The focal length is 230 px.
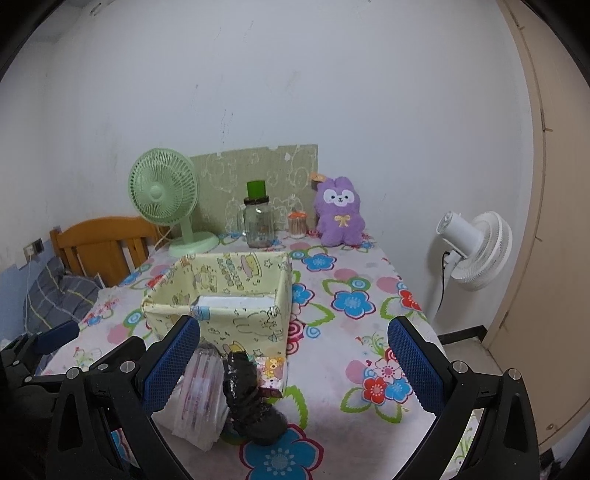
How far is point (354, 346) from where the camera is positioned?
0.306m

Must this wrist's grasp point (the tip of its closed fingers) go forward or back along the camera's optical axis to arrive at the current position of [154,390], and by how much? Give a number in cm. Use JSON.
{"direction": "back", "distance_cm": 7.0}

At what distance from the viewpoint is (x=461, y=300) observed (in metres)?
0.909

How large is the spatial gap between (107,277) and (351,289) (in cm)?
114.8

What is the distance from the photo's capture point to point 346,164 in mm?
683

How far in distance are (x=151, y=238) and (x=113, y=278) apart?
38.1 cm

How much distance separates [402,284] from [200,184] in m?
0.692

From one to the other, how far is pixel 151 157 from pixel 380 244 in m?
0.791

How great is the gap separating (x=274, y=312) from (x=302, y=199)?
0.549m

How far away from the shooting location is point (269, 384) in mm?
233

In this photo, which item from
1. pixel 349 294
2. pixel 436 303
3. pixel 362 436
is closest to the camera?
pixel 362 436

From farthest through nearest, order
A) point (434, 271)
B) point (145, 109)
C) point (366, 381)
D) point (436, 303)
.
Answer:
point (436, 303)
point (434, 271)
point (145, 109)
point (366, 381)

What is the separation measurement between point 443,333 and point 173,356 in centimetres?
135.6

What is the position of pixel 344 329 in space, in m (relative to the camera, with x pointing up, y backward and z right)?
(-0.122, -0.342, 0.081)

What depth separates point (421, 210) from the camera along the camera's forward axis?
2.399ft

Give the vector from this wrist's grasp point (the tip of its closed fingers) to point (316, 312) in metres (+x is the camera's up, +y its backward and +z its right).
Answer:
(-0.066, -0.257, 0.040)

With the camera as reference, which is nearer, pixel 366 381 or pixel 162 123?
pixel 366 381

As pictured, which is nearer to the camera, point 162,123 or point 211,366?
point 211,366

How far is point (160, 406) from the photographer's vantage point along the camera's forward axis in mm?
60

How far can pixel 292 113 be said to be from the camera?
61.9 centimetres

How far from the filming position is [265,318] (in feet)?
0.820

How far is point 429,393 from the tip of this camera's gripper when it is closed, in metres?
0.086

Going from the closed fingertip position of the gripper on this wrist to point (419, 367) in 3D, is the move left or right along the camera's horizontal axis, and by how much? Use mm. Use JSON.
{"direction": "right", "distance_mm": 50}

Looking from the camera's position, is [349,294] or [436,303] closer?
[349,294]

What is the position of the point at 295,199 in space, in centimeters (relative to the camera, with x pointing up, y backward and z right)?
(17.9, -73.9, 0.7)

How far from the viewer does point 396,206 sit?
28.82 inches

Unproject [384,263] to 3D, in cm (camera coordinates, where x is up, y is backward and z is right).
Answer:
(-2.6, -52.7, 22.3)
